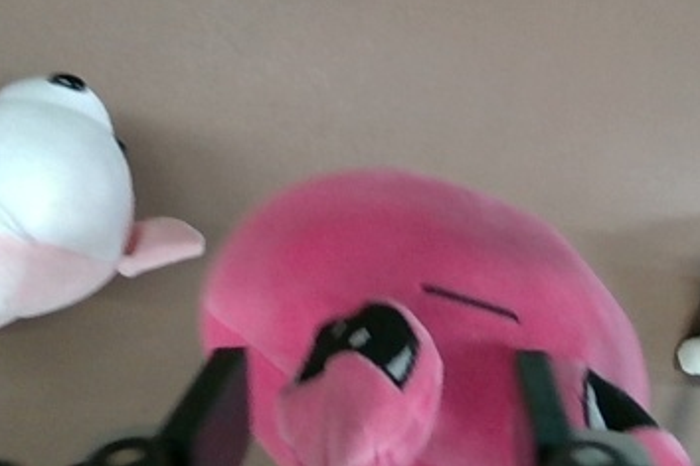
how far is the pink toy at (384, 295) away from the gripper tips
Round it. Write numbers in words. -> three centimetres
